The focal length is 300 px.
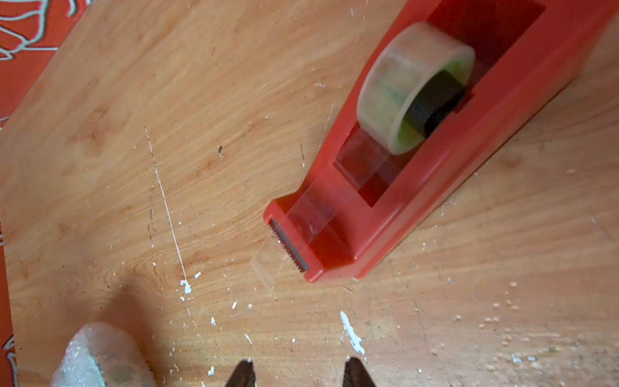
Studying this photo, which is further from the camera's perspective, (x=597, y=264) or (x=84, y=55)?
(x=84, y=55)

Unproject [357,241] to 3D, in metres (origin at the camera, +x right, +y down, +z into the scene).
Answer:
(0.023, 0.022, 0.146)

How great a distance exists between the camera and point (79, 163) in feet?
1.377

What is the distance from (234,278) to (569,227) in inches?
9.00

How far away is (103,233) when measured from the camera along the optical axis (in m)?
0.382

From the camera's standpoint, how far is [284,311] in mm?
230

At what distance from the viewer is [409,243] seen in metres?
0.182

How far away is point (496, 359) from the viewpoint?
0.158 meters

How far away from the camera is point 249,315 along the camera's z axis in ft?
0.815

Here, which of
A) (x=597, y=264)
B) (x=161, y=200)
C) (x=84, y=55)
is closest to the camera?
(x=597, y=264)

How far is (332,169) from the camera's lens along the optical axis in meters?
0.148

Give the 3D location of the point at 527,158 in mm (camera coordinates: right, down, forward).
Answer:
(110, -16, 154)

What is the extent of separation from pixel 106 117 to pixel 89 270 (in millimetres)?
199

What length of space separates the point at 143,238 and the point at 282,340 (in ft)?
0.680

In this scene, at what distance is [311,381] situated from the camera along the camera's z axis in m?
0.216

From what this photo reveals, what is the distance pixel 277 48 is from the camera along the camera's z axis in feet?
0.775

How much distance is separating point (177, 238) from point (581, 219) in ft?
1.015

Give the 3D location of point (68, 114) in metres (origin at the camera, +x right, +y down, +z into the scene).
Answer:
(-0.363, -0.110, 0.440)

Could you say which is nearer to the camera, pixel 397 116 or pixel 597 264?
pixel 397 116

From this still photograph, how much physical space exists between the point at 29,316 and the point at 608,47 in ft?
2.661

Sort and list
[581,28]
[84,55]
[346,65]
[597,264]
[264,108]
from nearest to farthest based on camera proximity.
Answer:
[581,28]
[597,264]
[346,65]
[264,108]
[84,55]

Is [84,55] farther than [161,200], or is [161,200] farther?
[84,55]
